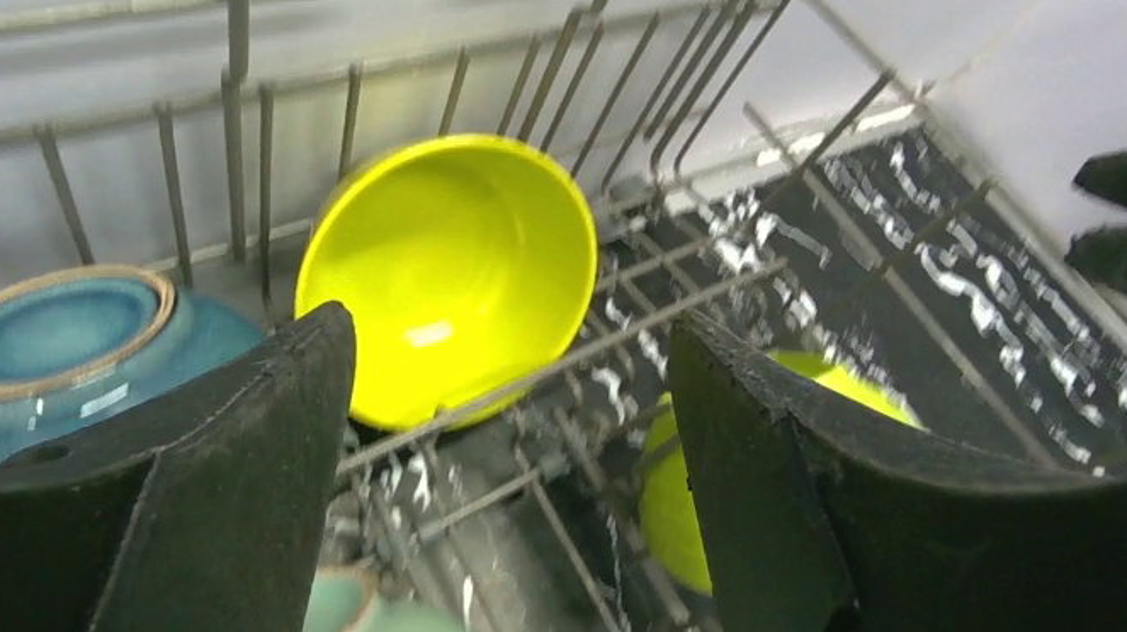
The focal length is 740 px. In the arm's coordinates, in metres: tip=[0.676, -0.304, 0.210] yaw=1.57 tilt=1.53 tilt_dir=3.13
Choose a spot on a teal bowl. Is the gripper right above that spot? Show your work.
Teal bowl: pixel (80, 342)
Spot straight below the gripper: (367, 544)
Offset right in the picture ≈ -0.095 m
Offset up in the picture ≈ 0.016 m
Picture right, in the arm's axes = (cos(yaw), sin(yaw)) = (cos(1.57), sin(1.57)) = (0.001, 1.000)
Picture up, in the arm's axes = (-sin(yaw), cos(yaw)) = (-1.000, 0.001)
Move = offset right · picture right + offset up · picture up = -0.095 · (0.001, 1.000) + 0.016 · (-1.000, 0.001) = (-0.016, -0.095) m
New position = tip + move = (0.676, -0.304) + (-0.016, -0.095) = (0.660, -0.399) m
Length of the move = √((-0.016)² + (-0.095)²) = 0.096 m
Lined up (within 0.02 m)? 0.096 ≥ 0.02, so no
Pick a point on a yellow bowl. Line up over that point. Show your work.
Yellow bowl: pixel (451, 253)
Spot straight below the gripper: (367, 544)
Offset right in the picture ≈ 0.012 m
Offset up in the picture ≈ 0.101 m
Picture right, in the arm's axes = (cos(yaw), sin(yaw)) = (cos(1.57), sin(1.57)) = (0.001, 1.000)
Picture up, in the arm's axes = (-sin(yaw), cos(yaw)) = (-1.000, 0.001)
Move = offset right · picture right + offset up · picture up = 0.012 · (0.001, 1.000) + 0.101 · (-1.000, 0.001) = (-0.101, 0.012) m
New position = tip + move = (0.676, -0.304) + (-0.101, 0.012) = (0.575, -0.292) m
Length of the move = √((-0.101)² + 0.012²) = 0.102 m
Lined up before the move (within 0.02 m)? 0.102 ≥ 0.02, so no
